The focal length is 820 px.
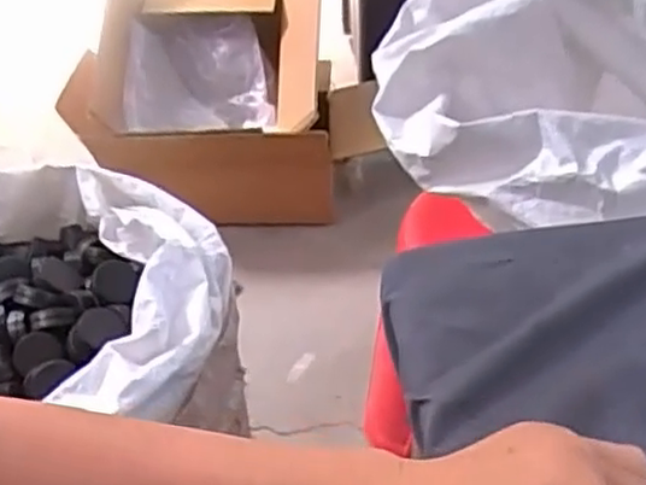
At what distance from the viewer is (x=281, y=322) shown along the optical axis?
1.170m

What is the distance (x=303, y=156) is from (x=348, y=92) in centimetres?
29.9

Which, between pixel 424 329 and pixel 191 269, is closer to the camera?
pixel 424 329

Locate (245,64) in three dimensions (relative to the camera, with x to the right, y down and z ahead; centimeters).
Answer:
(-12.9, -29.1, 136.7)

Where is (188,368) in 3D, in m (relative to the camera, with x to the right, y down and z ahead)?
(-0.090, 0.084, 0.536)

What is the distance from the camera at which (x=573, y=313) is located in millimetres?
481

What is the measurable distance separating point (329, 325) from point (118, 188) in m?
0.542

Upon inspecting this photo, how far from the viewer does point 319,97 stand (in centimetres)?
150.5

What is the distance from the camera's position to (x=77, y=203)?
666 millimetres

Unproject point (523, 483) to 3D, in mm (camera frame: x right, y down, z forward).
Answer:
(78, 94, 314)

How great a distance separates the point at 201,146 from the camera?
1188 millimetres

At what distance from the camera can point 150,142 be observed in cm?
118.6

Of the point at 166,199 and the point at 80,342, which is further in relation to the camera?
the point at 166,199

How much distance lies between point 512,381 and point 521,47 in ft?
1.269

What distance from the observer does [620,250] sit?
0.527 meters

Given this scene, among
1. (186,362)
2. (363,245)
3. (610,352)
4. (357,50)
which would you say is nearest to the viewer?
(610,352)

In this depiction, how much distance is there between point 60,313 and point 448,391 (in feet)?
0.931

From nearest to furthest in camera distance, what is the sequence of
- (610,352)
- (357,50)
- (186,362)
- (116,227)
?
(610,352), (186,362), (116,227), (357,50)

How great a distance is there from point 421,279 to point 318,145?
702 mm

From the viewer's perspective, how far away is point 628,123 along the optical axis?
667mm

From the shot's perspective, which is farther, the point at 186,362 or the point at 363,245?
the point at 363,245

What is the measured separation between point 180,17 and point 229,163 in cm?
30.4

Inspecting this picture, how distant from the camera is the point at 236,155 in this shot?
1.194 metres
